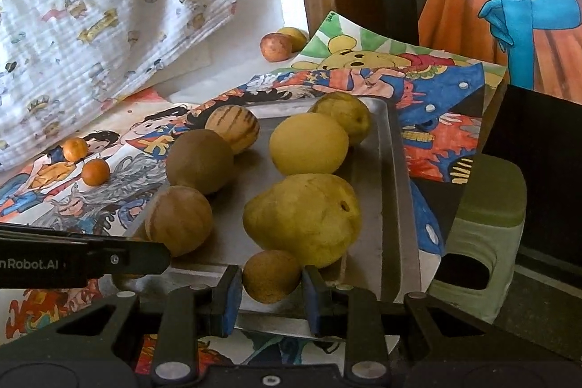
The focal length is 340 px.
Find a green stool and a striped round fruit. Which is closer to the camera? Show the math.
Green stool: pixel (487, 227), depth ≈ 56.2 cm
Striped round fruit: pixel (231, 122), depth ≈ 30.8 cm
Compare the depths: 30.8 < 56.2
Closer: striped round fruit
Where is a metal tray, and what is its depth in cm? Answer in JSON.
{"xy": [383, 261], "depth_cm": 18.7}
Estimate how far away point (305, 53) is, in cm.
61.5
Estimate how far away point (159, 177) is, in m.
0.327
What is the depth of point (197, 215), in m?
0.219
